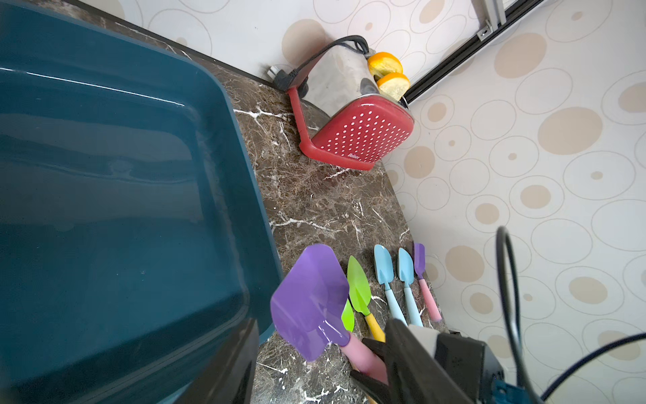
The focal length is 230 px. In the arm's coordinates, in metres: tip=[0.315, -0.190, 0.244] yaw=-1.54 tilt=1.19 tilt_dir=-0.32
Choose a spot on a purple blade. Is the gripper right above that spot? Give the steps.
Purple blade: pixel (310, 296)
Where the gripper would land: (179, 349)
Gap right in the image ≈ 0.051 m
Gap up in the image ≈ 0.031 m
Image right, in the arm's axes = (cos(yaw), sin(yaw)) = (cos(-1.54), sin(-1.54)) = (0.031, -1.000)
Image up, in the arm's axes = (-sin(yaw), cos(yaw)) = (1.000, 0.031)
Move = gap right × image right + gap up × image up = 0.051 × (0.031, -1.000) + 0.031 × (1.000, 0.031) = (0.033, -0.050) m
Goal = tip + move = (0.315, -0.190) + (0.033, -0.050) = (0.348, -0.240) m
Length of the move = √(0.033² + (-0.050)²) = 0.060 m
Lined up (within 0.02 m)? 0.060 ≥ 0.02, so no
